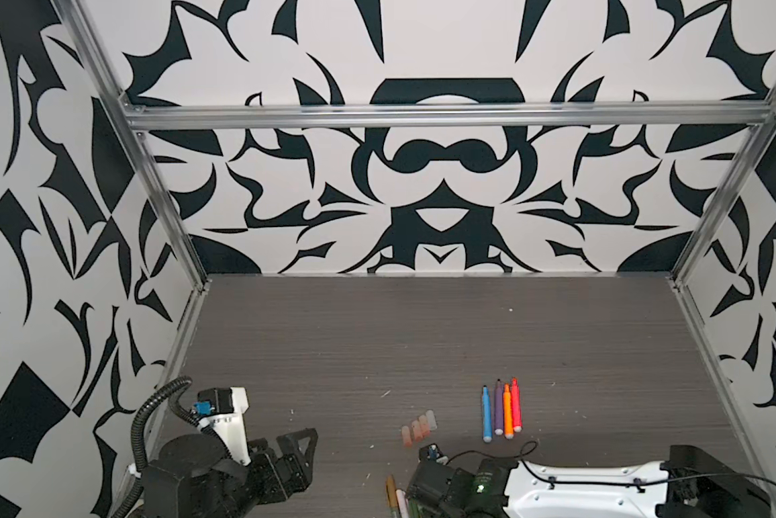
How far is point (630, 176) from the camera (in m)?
1.078
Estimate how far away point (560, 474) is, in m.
0.555
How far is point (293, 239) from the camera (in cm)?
119.3
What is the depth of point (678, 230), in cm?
117.4
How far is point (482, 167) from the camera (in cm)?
106.4
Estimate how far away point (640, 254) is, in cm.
122.8
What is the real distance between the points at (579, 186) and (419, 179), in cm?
34.5
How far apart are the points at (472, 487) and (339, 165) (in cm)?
72.2
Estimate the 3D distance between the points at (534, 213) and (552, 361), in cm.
33.9
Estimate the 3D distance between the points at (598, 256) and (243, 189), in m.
0.841
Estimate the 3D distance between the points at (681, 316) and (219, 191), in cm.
108.0
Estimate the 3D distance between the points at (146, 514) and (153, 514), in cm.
0.8
